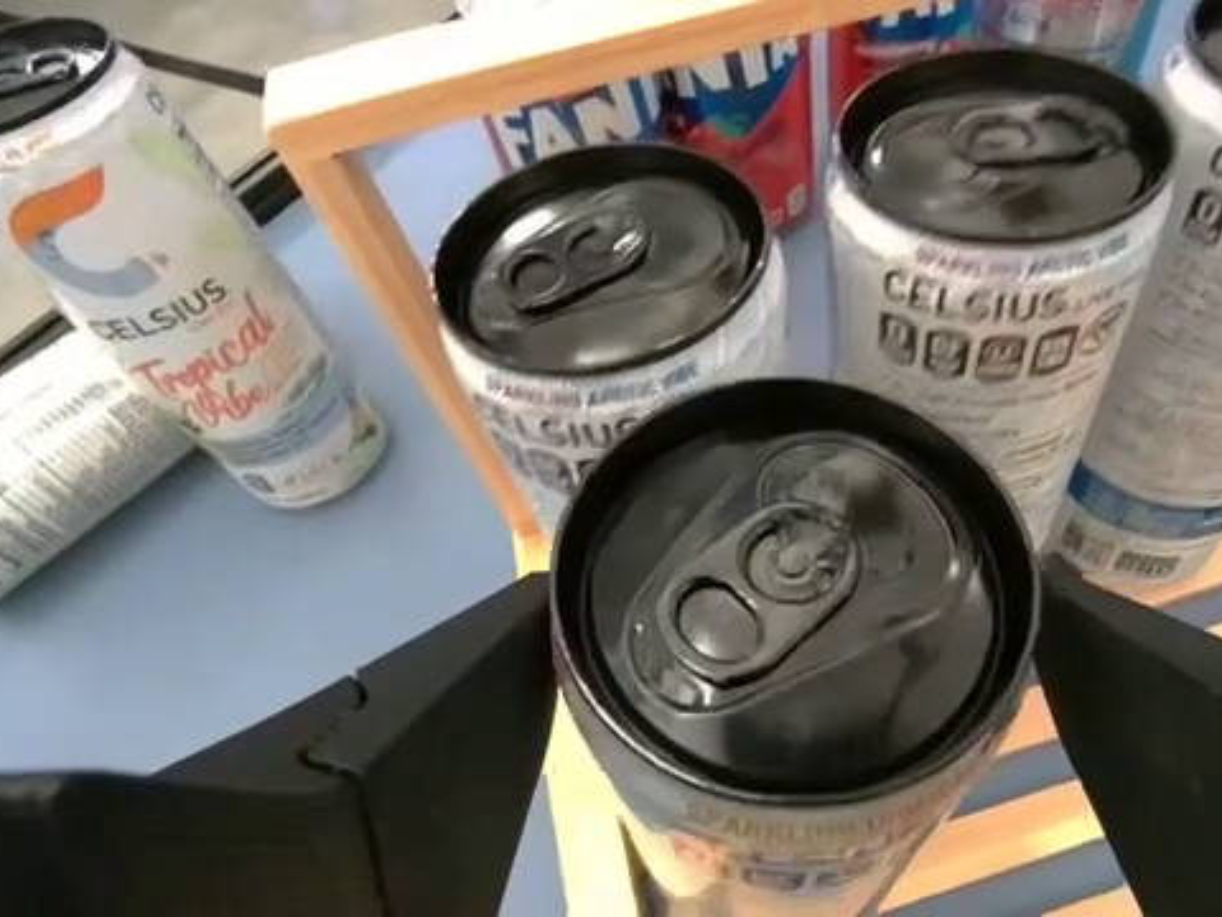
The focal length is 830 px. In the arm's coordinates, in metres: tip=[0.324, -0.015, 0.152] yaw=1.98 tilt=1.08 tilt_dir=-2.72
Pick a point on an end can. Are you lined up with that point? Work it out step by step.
End can: pixel (793, 587)
Going straight down, the gripper lands at: (799, 610)
Offset right in the image: about -0.002 m
Offset up in the image: about -0.007 m (measured in the arm's xy plane; from this camera angle, the point appears above the landing spot)
Image right, in the arm's axes = (cos(yaw), sin(yaw)) = (cos(1.98), sin(1.98)) = (-0.398, 0.917)
Image up, in the arm's axes = (-sin(yaw), cos(yaw)) = (-0.917, -0.398)
Move = offset right * image right + offset up * image up = -0.002 * (-0.398, 0.917) + (-0.007) * (-0.917, -0.398) = (0.007, 0.001) m
Goal = tip + move = (0.324, -0.015) + (0.007, 0.001) = (0.331, -0.014) m
Distance to move = sqrt(0.007^2 + 0.001^2) = 0.007 m
Lined up (within 0.02 m)? 0.007 < 0.02, so yes
